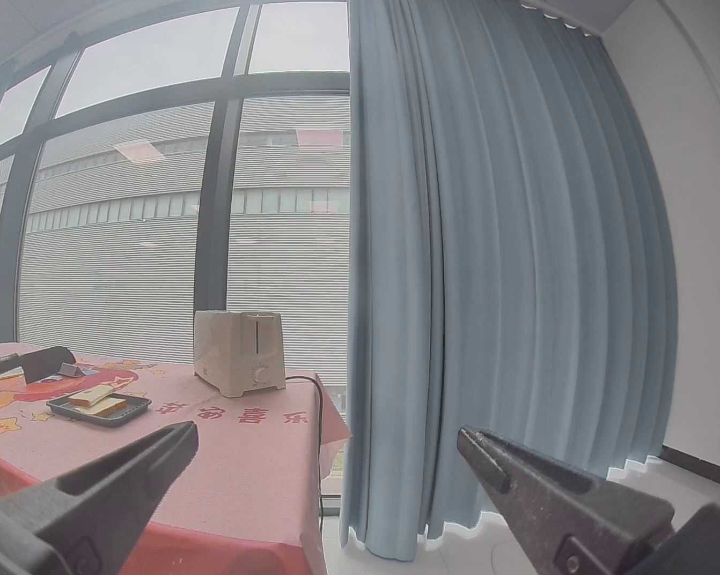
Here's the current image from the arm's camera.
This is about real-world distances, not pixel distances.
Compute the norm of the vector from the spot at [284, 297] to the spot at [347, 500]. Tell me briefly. Somewhere around 480 millimeters.
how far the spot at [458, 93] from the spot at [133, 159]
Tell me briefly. The distance is about 953 millimeters.
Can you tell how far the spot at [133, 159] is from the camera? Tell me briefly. The spot at [133, 159] sits about 692 millimeters away.
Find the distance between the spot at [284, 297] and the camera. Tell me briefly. I'd say 700 millimeters.
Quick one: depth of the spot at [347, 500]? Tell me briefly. I'd estimate 438 millimeters.
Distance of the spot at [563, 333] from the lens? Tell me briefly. Somewhere near 520 millimeters.
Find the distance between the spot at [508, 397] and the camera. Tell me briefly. I'd estimate 495 millimeters.
